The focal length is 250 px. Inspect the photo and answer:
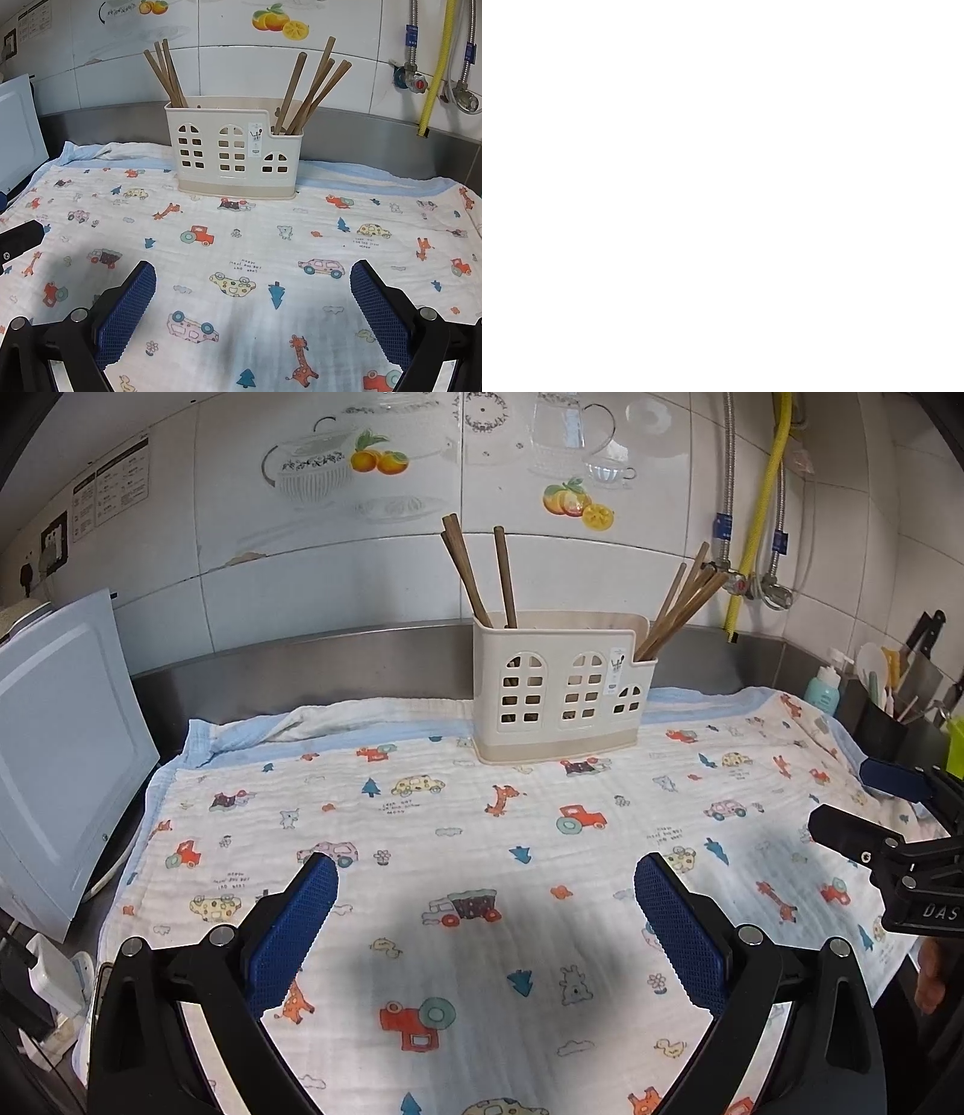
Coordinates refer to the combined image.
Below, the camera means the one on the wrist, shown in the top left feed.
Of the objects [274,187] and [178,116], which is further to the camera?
[274,187]

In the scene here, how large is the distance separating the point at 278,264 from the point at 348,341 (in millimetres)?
122

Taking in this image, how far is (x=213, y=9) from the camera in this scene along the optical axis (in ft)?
1.16

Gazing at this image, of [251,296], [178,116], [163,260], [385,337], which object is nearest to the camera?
[385,337]

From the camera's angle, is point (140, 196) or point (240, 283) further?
point (140, 196)

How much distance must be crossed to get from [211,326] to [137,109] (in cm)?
43.4

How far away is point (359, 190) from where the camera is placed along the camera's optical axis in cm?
40.3

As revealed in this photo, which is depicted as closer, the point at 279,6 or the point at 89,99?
the point at 279,6

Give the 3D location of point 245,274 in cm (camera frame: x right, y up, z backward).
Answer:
(0.5, -8.9, -27.1)

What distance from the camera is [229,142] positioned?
0.34 m

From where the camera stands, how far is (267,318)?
226 millimetres

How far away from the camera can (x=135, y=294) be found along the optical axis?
90mm

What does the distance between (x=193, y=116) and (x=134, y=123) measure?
0.24m

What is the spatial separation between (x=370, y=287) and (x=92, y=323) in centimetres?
10.4

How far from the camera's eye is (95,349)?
0.188 feet

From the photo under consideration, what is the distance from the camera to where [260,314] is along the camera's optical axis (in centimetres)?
23.0

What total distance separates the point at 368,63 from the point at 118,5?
20.11 inches

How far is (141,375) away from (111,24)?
59.4 cm

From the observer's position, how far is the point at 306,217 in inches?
13.80

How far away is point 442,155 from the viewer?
15.79 inches

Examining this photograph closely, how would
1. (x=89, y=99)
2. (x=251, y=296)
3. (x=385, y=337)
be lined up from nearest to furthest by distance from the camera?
(x=385, y=337) → (x=251, y=296) → (x=89, y=99)

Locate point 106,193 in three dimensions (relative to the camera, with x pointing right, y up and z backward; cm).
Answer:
(-24.2, 0.5, -40.3)

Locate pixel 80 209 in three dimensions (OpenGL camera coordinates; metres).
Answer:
(-0.278, -0.023, -0.364)
